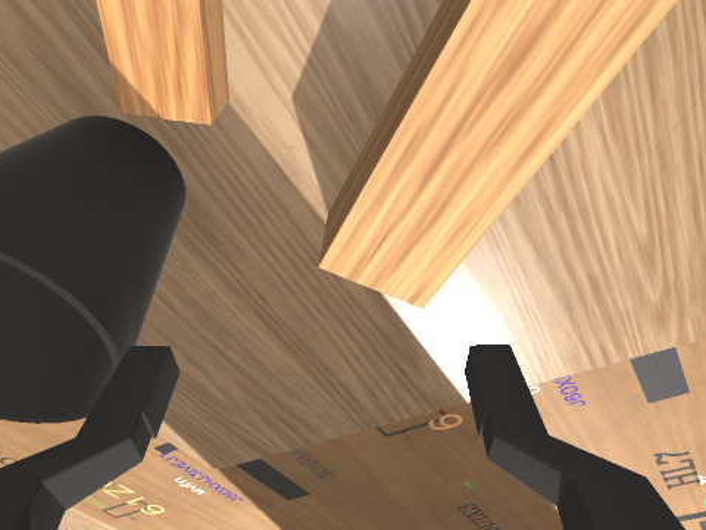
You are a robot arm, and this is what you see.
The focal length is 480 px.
Input: Which is farther out, the surface at (283, 164) or the cup located at (56, 228)?
Output: The surface at (283, 164)
Input: Give the depth of the block located at (472, 131) relative to the camera. (in cm)
Output: 15.7 centimetres
Input: How far apart, point to point, are the block located at (472, 131) and the cup located at (56, 228) in cm?
Output: 13.1 centimetres
Input: Tell me by how much the surface at (368, 396) is farther from the camera than the surface at (143, 211). (in cm)
Output: 14.1 centimetres
Input: How far is the surface at (472, 55) from where the picture was taken in cm?
Output: 14.2 centimetres
